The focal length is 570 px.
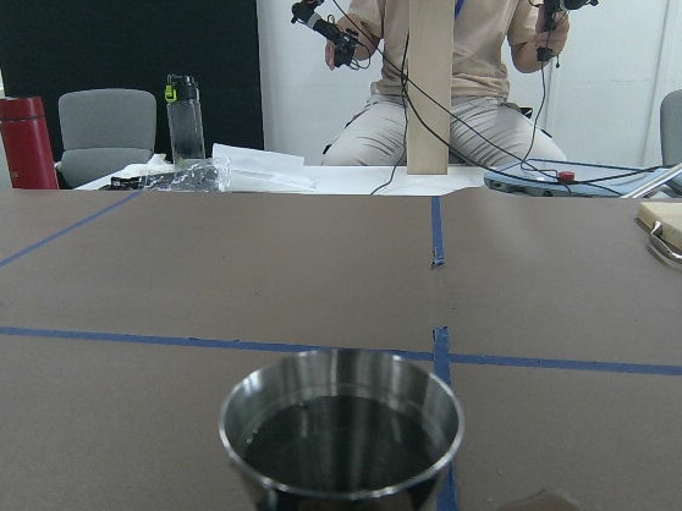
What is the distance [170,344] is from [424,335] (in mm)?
170

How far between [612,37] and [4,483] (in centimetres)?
265.7

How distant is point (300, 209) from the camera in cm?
67.6

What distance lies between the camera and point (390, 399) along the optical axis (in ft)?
0.42

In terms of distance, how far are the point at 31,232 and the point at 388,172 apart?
86.8 centimetres

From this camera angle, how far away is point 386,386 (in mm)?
129

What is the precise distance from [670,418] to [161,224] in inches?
20.39

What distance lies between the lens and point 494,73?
1669mm

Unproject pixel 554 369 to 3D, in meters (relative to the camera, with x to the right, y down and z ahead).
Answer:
(0.127, 0.068, 0.340)

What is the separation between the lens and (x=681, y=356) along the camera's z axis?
35.1cm

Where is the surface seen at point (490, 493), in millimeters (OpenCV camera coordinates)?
(65, 104, 248)

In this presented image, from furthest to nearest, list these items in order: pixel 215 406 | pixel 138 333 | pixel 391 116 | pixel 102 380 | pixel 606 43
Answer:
pixel 606 43 → pixel 391 116 → pixel 138 333 → pixel 102 380 → pixel 215 406

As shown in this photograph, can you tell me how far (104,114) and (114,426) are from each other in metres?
2.37

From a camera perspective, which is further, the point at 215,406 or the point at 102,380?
the point at 102,380

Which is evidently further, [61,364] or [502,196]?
[502,196]

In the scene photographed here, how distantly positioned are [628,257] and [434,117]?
0.82 metres

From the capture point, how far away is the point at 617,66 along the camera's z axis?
2.40 meters

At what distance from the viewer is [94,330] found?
0.40 metres

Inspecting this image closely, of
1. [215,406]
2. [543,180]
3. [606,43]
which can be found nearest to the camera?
[215,406]

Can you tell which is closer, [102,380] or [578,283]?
[102,380]

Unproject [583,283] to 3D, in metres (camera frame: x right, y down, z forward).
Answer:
(0.194, 0.022, 0.459)

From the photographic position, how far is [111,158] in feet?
7.87

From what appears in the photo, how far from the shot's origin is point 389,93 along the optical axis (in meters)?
1.74
